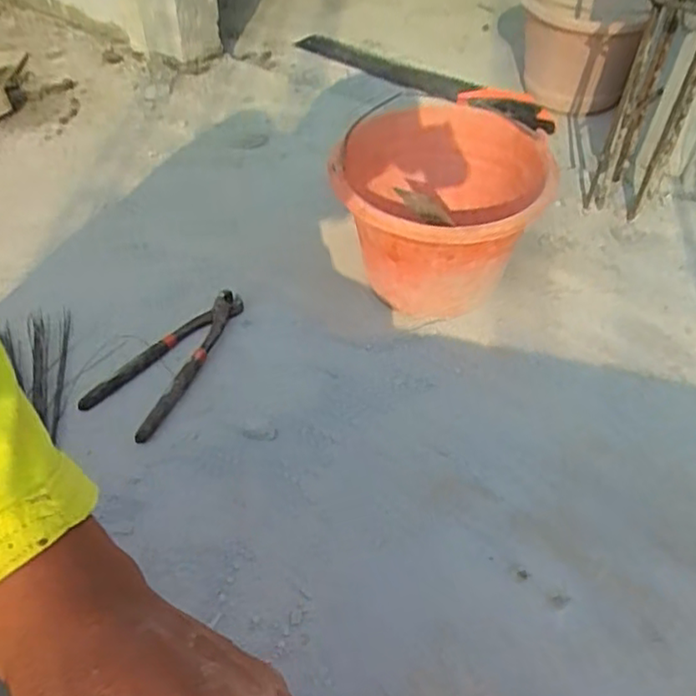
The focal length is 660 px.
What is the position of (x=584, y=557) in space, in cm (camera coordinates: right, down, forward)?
(20.9, 18.6, 57.3)

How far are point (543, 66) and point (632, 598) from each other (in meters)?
0.856

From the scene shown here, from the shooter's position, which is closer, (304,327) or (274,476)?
(274,476)

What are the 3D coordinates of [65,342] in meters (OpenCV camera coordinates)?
(-0.338, -0.004, 0.795)

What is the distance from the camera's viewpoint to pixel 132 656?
19.5 centimetres

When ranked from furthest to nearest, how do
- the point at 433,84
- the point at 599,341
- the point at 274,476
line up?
the point at 433,84, the point at 599,341, the point at 274,476

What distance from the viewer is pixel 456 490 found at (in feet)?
2.055

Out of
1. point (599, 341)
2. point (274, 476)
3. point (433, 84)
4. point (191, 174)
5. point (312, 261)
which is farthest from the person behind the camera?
point (433, 84)

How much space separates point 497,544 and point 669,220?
54.1 centimetres

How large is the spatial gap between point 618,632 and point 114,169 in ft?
3.199

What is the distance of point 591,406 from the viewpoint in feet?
2.231

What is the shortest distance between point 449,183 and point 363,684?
0.591 m

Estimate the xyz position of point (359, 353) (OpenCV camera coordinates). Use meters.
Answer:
(0.013, 0.008, 0.750)

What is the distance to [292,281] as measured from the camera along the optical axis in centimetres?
88.0

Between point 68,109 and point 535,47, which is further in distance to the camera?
point 68,109

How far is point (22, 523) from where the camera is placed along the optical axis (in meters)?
0.214

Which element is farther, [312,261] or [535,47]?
[535,47]

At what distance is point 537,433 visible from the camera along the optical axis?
2.159ft

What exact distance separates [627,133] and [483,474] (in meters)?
0.499

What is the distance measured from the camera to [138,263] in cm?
92.5

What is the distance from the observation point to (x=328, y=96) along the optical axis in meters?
1.176

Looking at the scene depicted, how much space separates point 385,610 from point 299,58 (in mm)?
1115

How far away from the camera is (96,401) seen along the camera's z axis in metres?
0.706
